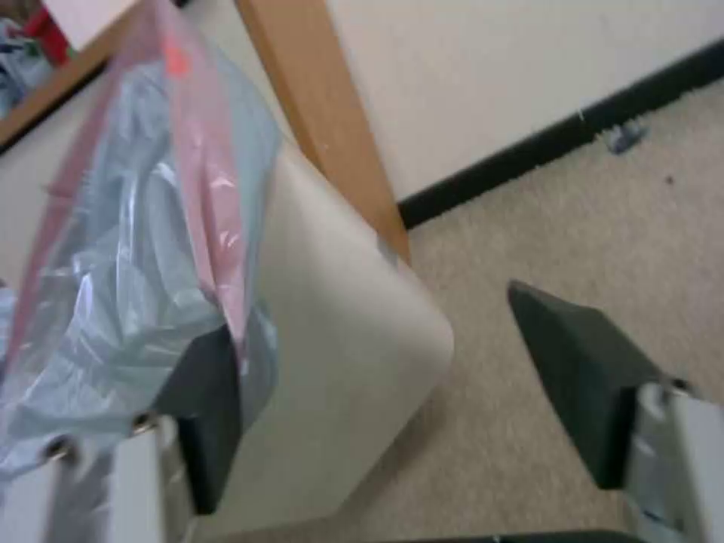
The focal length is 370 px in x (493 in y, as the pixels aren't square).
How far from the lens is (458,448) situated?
448 mm

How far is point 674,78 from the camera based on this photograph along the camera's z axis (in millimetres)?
557

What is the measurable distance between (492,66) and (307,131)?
363mm

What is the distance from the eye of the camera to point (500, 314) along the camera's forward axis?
1.741 ft

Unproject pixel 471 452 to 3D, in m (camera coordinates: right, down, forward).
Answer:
(0.132, 0.162, 0.438)

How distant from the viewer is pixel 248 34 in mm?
264

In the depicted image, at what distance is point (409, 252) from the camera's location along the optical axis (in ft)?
2.29

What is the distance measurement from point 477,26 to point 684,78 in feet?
1.10

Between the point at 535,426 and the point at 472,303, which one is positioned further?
the point at 472,303

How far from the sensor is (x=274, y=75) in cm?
28.1

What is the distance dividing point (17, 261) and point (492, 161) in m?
0.64

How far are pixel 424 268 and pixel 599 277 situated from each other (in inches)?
10.68

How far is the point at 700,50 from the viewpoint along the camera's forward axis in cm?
53.7

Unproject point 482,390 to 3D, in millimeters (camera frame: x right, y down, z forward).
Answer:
(157, 115, 477)

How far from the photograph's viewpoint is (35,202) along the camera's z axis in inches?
12.94
